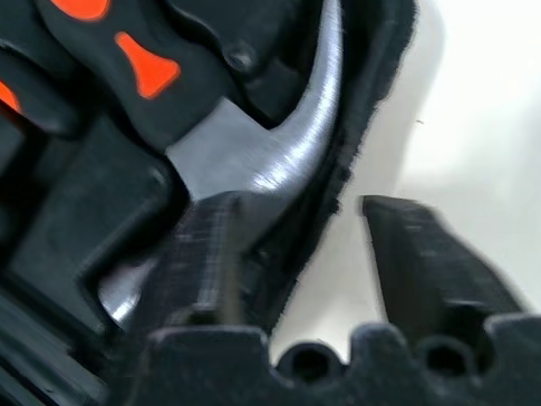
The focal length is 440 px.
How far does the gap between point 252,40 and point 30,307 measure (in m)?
0.094

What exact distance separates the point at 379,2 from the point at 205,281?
0.305 ft

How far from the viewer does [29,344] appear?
113 millimetres

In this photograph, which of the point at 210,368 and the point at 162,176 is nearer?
the point at 210,368

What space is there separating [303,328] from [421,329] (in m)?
0.049

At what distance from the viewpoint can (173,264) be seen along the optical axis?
83mm

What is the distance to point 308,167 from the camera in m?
0.116

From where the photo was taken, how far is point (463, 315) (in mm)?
69

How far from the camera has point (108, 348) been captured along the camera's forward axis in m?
0.113

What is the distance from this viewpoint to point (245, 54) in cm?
12.4

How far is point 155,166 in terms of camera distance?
0.120 m

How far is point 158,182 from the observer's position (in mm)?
118

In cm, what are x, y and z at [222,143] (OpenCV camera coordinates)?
(-1.3, -1.6, 11.9)

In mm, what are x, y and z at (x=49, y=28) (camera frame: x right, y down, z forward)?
(-69, -55, 137)

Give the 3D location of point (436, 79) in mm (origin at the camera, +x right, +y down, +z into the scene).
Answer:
(46, -34, 120)

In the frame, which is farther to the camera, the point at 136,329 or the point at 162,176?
the point at 162,176

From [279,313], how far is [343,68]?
0.231 feet

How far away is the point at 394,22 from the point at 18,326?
0.128 m

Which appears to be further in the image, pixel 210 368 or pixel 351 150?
pixel 351 150

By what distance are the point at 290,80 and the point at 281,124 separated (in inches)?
0.59

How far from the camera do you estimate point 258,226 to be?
11.5cm
